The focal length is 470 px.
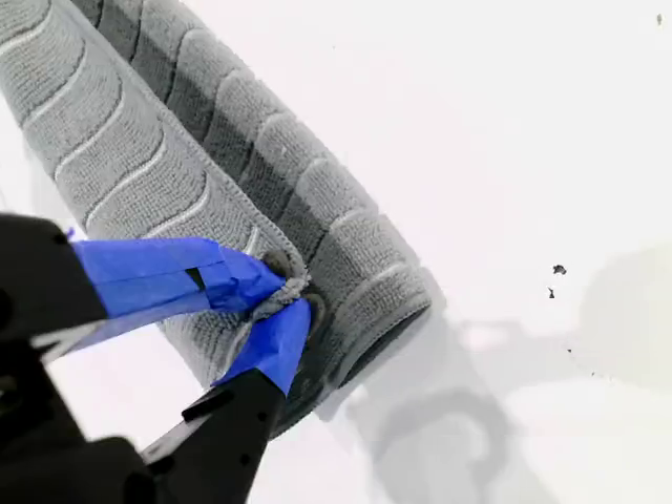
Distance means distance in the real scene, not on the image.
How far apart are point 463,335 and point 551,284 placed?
0.04 m

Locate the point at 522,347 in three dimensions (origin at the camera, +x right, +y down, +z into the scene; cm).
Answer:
(6.6, 3.5, 17.3)

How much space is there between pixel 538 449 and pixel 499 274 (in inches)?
2.74

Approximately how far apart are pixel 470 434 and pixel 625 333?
2.83 inches

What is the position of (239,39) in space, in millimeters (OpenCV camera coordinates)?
(-42, -89, 200)

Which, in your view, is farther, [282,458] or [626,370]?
[282,458]

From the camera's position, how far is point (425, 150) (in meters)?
0.17

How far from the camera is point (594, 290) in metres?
0.16

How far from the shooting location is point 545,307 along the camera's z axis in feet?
0.54

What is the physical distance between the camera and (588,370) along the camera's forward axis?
0.537 ft

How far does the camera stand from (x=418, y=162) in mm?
175

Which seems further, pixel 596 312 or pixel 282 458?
pixel 282 458

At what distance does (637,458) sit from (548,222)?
8.7cm

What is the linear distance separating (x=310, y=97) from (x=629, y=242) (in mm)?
124

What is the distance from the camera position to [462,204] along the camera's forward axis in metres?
0.17

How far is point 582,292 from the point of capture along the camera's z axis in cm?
15.8

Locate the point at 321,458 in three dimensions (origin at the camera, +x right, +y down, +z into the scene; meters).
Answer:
(-0.009, 0.099, 0.228)

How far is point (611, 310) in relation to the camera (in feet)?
0.51

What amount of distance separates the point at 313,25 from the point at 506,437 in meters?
0.17

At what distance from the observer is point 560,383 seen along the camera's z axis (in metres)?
0.17
